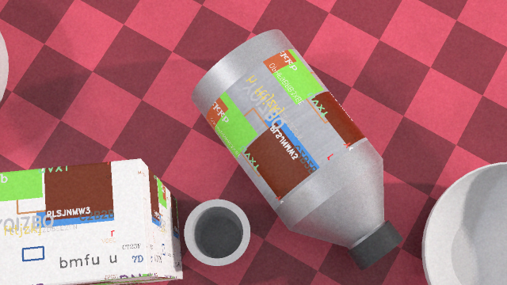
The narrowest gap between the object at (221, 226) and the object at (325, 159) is 0.016 meters.
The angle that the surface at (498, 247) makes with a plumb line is 90°.
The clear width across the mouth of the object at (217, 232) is 0.028 meters.
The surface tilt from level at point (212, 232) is 0°.
